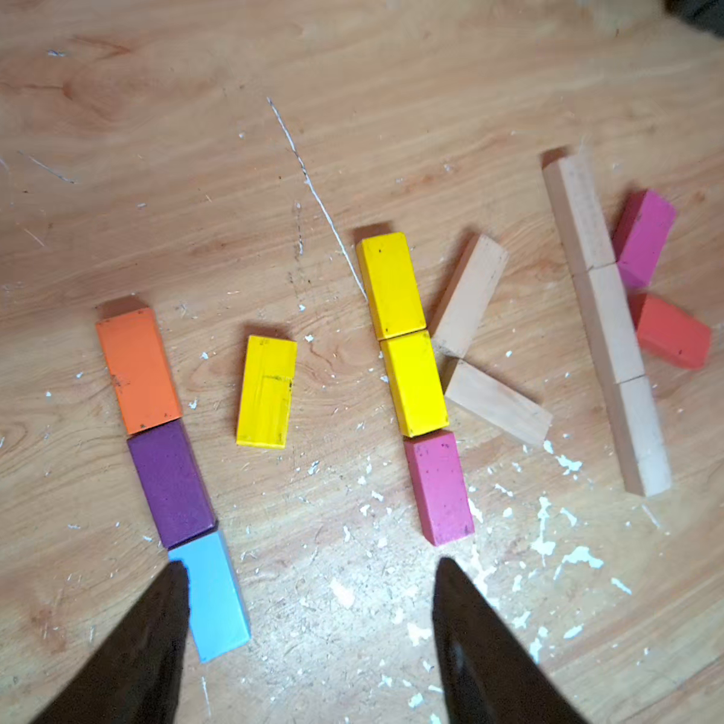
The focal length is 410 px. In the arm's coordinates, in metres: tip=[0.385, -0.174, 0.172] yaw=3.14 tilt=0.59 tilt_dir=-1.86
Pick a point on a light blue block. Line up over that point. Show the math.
Light blue block: pixel (221, 631)
Going straight down, the gripper lands at: (263, 465)
Gap right in the picture ≈ -0.023 m
Gap up in the picture ≈ -0.082 m
Picture right, in the arm's axes = (cos(yaw), sin(yaw)) = (cos(3.14), sin(3.14)) = (-1.000, 0.002)
Picture up, in the arm's axes = (-sin(yaw), cos(yaw)) = (-0.002, -1.000)
Move = gap right × picture right + gap up × picture up = -0.023 × (-1.000, 0.002) + (-0.082) × (-0.002, -1.000) = (0.023, 0.082) m
New position = tip + move = (0.385, -0.174) + (0.023, 0.082) = (0.408, -0.092) m
Distance to move = √(0.023² + 0.082²) = 0.085 m
Lined up before the move (within 0.02 m)? 0.085 ≥ 0.02, so no
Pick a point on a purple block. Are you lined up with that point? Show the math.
Purple block: pixel (165, 466)
Going straight down, the gripper lands at: (263, 465)
Gap right in the picture ≈ -0.054 m
Gap up in the picture ≈ 0.003 m
Picture right, in the arm's axes = (cos(yaw), sin(yaw)) = (cos(3.14), sin(3.14)) = (-1.000, 0.002)
Picture up, in the arm's axes = (-sin(yaw), cos(yaw)) = (-0.002, -1.000)
Move = gap right × picture right + gap up × picture up = -0.054 × (-1.000, 0.002) + 0.003 × (-0.002, -1.000) = (0.054, -0.003) m
New position = tip + move = (0.385, -0.174) + (0.054, -0.003) = (0.439, -0.177) m
Distance to move = √(0.054² + (-0.003)²) = 0.054 m
Lined up (within 0.02 m)? 0.054 ≥ 0.02, so no
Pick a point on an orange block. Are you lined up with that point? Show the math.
Orange block: pixel (129, 333)
Going straight down, the gripper lands at: (263, 465)
Gap right in the picture ≈ -0.075 m
Gap up in the picture ≈ 0.071 m
Picture right, in the arm's axes = (cos(yaw), sin(yaw)) = (cos(3.14), sin(3.14)) = (-1.000, 0.002)
Picture up, in the arm's axes = (-sin(yaw), cos(yaw)) = (-0.002, -1.000)
Move = gap right × picture right + gap up × picture up = -0.075 × (-1.000, 0.002) + 0.071 × (-0.002, -1.000) = (0.075, -0.071) m
New position = tip + move = (0.385, -0.174) + (0.075, -0.071) = (0.460, -0.245) m
Distance to move = √(0.075² + (-0.071)²) = 0.103 m
Lined up (within 0.02 m)? 0.103 ≥ 0.02, so no
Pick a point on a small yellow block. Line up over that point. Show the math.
Small yellow block: pixel (269, 365)
Going straight down, the gripper lands at: (263, 465)
Gap right in the picture ≈ 0.002 m
Gap up in the picture ≈ 0.055 m
Picture right, in the arm's axes = (cos(yaw), sin(yaw)) = (cos(3.14), sin(3.14)) = (-1.000, 0.002)
Picture up, in the arm's axes = (-sin(yaw), cos(yaw)) = (-0.002, -1.000)
Move = gap right × picture right + gap up × picture up = 0.002 × (-1.000, 0.002) + 0.055 × (-0.002, -1.000) = (-0.002, -0.055) m
New position = tip + move = (0.385, -0.174) + (-0.002, -0.055) = (0.383, -0.229) m
Distance to move = √((-0.002)² + (-0.055)²) = 0.055 m
Lined up before the move (within 0.02 m)? 0.055 ≥ 0.02, so no
